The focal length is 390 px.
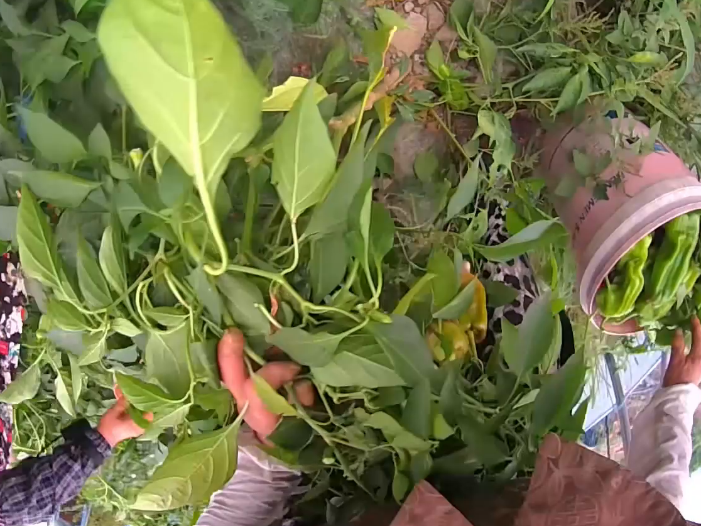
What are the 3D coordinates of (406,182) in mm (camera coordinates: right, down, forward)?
(119, -164, 787)

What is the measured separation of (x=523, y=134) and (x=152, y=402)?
774mm

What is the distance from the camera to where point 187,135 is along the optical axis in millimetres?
146

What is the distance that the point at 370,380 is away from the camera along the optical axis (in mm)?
254

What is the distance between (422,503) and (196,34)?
218 mm

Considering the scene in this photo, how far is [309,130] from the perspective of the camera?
22.6cm

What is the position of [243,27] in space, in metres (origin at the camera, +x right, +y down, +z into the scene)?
(-0.154, -0.352, 0.485)

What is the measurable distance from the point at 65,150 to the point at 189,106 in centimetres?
17.0

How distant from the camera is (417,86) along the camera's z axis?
0.587 m

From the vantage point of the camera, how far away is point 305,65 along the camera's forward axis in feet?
1.900

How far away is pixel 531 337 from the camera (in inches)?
11.28

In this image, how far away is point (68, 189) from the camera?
25.4 centimetres

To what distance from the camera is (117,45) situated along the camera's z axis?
121 millimetres

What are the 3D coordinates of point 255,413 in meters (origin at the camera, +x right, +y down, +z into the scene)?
(-0.074, 0.124, 0.291)

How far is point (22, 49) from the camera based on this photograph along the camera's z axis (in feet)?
0.795
